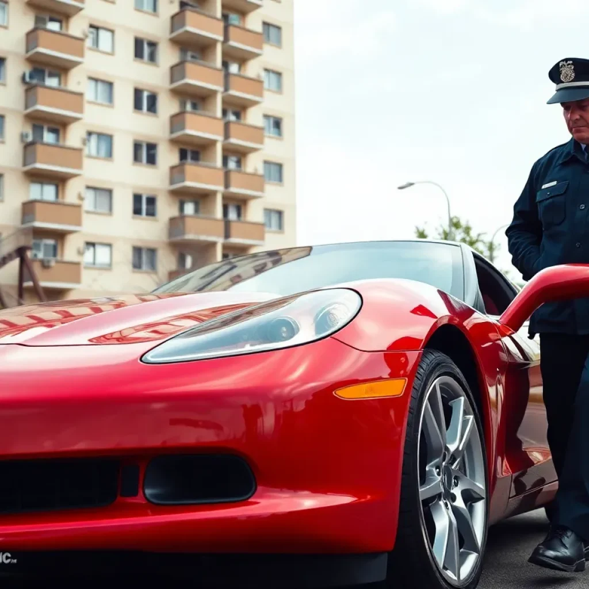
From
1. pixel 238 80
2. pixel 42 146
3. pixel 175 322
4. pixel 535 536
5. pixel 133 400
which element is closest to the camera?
pixel 133 400

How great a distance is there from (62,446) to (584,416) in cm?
194

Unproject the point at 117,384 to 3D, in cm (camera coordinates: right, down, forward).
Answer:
(-43, 22, 227)

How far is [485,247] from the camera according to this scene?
3725cm

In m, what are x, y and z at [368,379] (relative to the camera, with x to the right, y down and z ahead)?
(0.19, 0.22, 2.41)

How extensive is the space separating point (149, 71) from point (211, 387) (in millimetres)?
35475

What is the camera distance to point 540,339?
12.0ft

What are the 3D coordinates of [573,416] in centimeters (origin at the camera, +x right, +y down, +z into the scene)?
(104, 45, 351)

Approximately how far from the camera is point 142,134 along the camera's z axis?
35.7 meters

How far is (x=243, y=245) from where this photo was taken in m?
38.3

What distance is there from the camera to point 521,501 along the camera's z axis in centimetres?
356

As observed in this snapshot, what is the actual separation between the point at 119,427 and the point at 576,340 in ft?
6.52

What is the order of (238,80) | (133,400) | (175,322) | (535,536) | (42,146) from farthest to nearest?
(238,80)
(42,146)
(535,536)
(175,322)
(133,400)

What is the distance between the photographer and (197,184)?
35875 millimetres

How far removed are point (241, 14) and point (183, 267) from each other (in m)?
11.7

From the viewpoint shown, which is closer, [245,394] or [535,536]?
[245,394]

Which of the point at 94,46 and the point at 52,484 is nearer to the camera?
the point at 52,484

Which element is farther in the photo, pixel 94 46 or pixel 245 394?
pixel 94 46

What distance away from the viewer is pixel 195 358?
2.36 meters

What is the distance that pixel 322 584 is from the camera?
2342 mm

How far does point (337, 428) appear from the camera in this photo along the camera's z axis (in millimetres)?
2318

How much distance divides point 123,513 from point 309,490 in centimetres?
46

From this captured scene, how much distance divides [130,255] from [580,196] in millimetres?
32176
